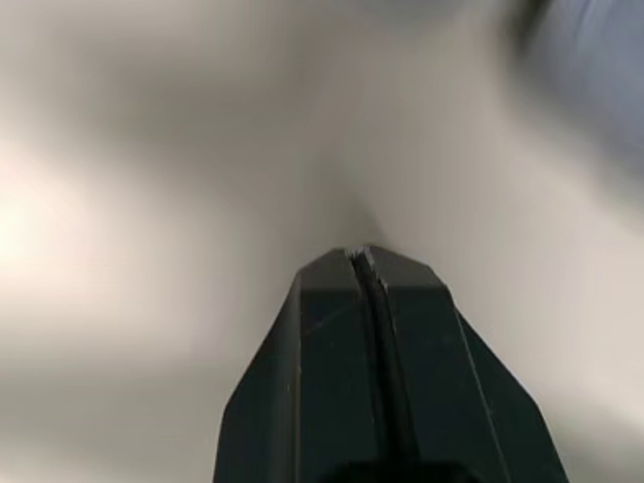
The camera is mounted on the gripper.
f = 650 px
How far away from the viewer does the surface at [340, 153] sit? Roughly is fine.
Somewhere near 4 in.
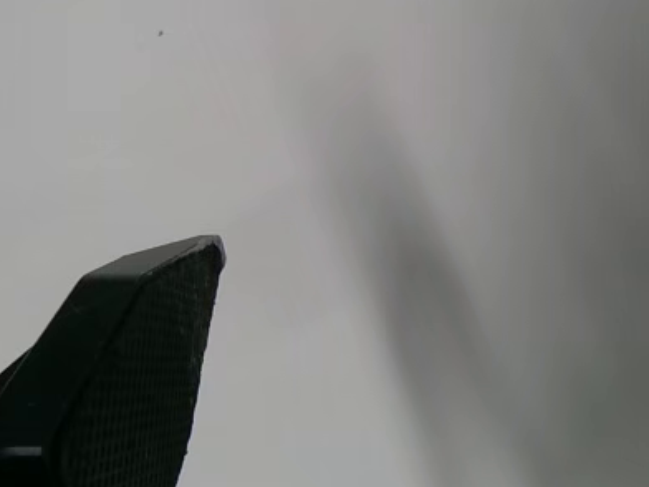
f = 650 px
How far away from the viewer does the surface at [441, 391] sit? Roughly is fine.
Somewhere near 6 in.
